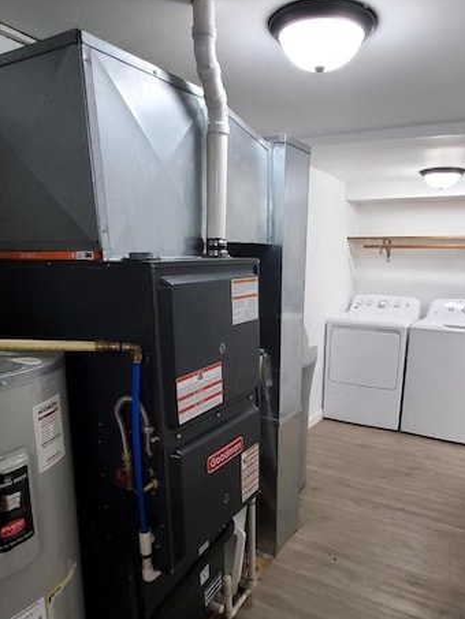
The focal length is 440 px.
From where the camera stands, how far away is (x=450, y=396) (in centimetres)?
345

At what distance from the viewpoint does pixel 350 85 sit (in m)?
2.07

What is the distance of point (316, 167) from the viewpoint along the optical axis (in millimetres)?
3643

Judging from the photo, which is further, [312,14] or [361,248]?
[361,248]

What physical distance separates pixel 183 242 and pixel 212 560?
1.23 metres

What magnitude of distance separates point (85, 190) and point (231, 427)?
0.82 metres

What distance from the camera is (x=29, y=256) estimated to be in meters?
1.39

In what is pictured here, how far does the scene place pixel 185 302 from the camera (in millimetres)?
1219

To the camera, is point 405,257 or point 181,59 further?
point 405,257

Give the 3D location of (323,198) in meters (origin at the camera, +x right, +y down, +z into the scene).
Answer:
(0.80, -0.89, 3.86)

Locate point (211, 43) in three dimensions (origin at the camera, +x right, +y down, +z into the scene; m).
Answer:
(-0.05, -0.79, 1.51)

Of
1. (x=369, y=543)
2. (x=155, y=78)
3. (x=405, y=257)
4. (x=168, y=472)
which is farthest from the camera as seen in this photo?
(x=405, y=257)

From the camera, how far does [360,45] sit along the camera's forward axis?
1.65 meters

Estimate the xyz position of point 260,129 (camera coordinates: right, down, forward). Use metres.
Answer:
(0.20, -1.08, 2.95)

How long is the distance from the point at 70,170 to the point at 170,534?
104cm

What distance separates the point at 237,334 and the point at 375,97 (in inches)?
57.3

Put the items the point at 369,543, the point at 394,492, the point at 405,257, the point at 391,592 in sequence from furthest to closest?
1. the point at 405,257
2. the point at 394,492
3. the point at 369,543
4. the point at 391,592

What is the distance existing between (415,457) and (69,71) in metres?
3.21

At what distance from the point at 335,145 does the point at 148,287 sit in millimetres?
2130

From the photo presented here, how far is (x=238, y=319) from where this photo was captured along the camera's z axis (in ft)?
4.78

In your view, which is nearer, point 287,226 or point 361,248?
point 287,226

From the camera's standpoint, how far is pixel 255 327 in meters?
1.56

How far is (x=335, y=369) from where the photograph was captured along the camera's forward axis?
3.99m
